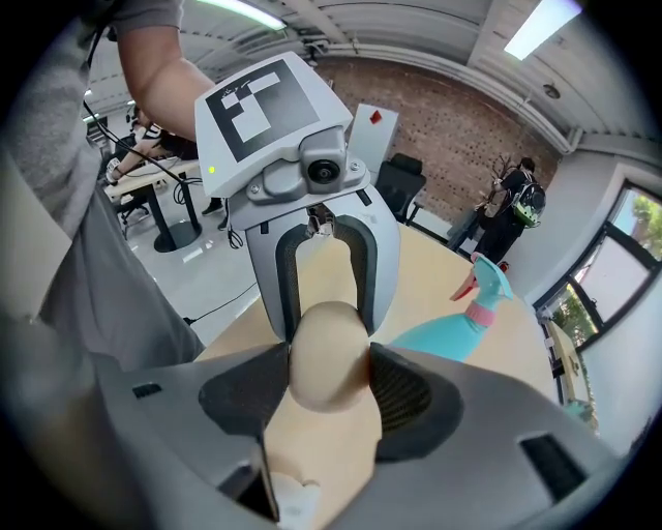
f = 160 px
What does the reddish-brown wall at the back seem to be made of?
Brick
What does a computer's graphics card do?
It produces the images that are shown on the screen.
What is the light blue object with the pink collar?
A spray bottle
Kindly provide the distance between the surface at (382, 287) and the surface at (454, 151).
295.1 centimeters
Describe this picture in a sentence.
Two grippers hold a smooth, pale egg-shaped object between them above a light-coloured table, in a room with people in the background.
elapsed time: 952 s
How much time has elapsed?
952 seconds have elapsed.
